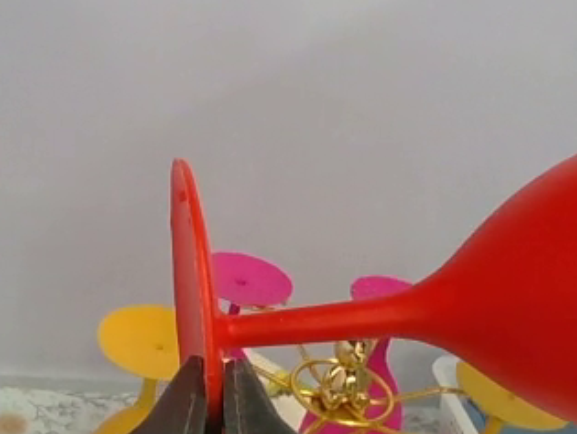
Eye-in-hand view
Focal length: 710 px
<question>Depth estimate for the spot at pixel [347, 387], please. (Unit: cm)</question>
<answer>around 43.3 cm</answer>
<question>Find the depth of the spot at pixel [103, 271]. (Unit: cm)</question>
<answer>around 78.1 cm</answer>
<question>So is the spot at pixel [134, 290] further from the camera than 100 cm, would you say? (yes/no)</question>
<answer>no</answer>
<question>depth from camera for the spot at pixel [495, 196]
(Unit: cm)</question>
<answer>around 86.2 cm</answer>
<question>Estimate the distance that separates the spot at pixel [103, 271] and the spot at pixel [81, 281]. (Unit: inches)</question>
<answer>around 1.1 in</answer>
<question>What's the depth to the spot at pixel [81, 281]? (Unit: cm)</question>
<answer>around 78.1 cm</answer>
